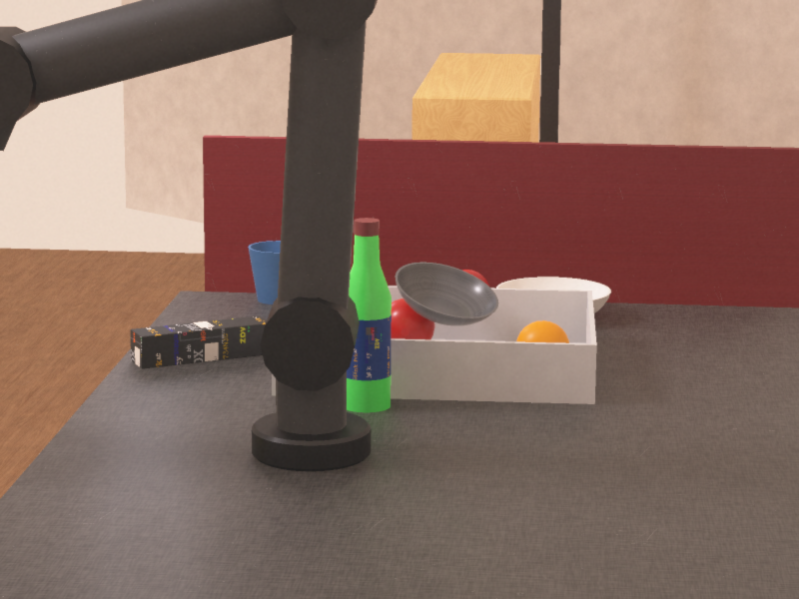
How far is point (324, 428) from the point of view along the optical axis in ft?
7.460

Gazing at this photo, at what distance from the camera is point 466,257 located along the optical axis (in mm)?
3328

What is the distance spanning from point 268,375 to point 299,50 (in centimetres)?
58.5

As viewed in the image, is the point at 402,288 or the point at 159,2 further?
the point at 402,288

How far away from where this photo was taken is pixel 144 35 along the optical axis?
2.182 metres

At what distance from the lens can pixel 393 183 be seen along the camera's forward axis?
10.865 feet

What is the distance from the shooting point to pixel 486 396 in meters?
2.532

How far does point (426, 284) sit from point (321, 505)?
663 millimetres

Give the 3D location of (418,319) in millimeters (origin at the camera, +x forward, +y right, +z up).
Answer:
(2708, 26, -27)

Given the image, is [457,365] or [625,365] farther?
[625,365]

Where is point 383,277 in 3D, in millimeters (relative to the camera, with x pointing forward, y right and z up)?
(2466, -20, 27)

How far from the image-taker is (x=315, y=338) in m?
2.229

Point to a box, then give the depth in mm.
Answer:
(197,341), 2695 mm

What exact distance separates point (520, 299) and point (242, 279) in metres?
0.710

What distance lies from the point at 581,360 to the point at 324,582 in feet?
2.235

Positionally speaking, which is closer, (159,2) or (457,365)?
(159,2)

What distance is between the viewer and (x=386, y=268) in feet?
10.973

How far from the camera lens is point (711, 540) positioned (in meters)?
2.049
